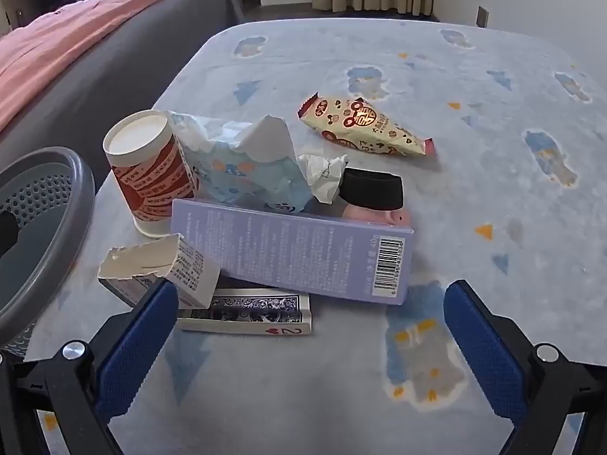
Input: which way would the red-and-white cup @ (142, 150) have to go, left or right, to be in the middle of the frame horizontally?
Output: Right.
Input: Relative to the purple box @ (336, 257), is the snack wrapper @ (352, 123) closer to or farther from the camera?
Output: Farther.
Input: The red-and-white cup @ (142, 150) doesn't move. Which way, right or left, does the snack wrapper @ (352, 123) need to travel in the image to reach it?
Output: Left.
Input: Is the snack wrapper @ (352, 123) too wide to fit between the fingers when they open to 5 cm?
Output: No.
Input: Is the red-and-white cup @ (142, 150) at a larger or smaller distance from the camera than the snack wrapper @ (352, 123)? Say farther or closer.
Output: Closer.
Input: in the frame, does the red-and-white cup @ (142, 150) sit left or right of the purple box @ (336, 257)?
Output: Left.
